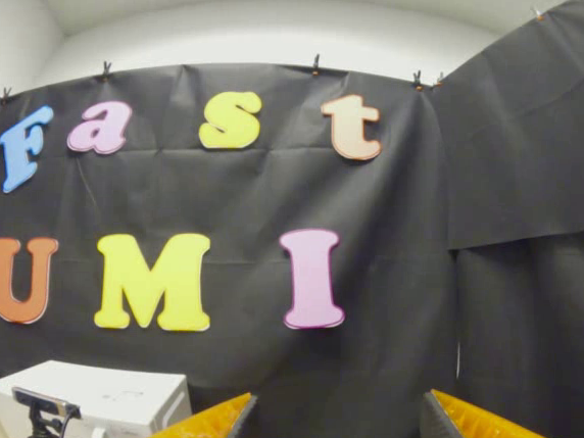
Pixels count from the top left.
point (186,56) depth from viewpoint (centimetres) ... 109.3
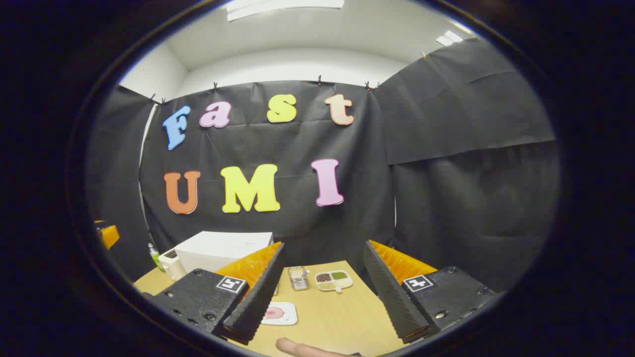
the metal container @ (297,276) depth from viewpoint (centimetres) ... 64.4
